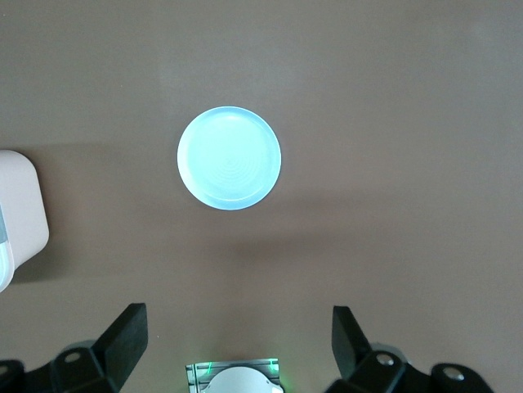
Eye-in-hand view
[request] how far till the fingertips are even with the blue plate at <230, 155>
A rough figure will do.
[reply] ~0.43 m
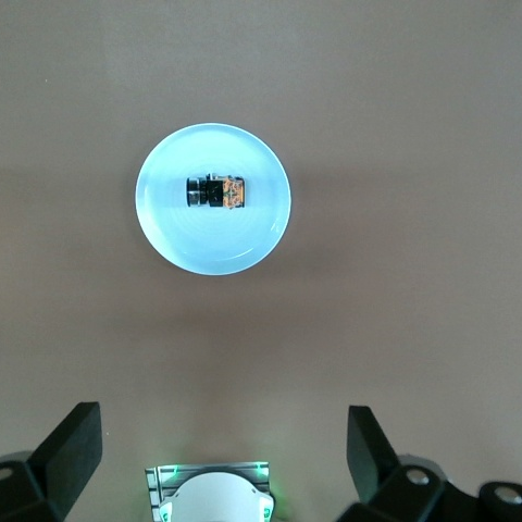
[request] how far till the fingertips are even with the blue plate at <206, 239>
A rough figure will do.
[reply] ~0.38 m
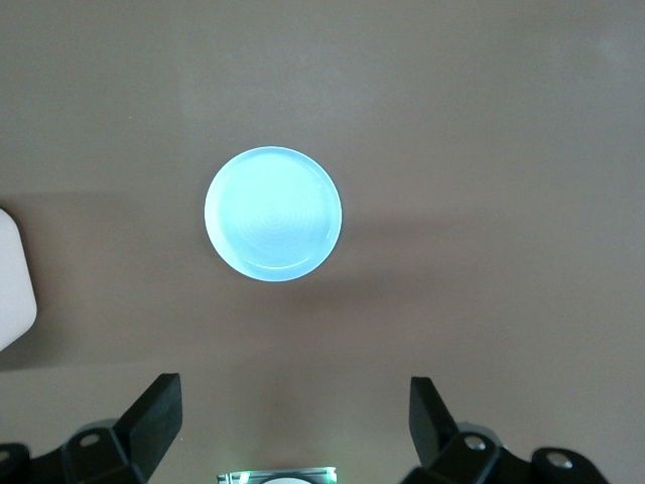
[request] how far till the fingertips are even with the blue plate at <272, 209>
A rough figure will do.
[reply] ~0.39 m
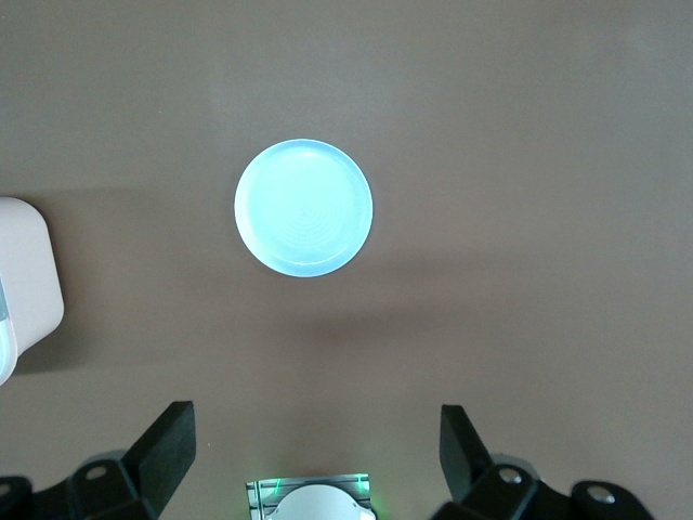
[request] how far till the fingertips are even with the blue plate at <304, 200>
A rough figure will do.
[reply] ~0.42 m
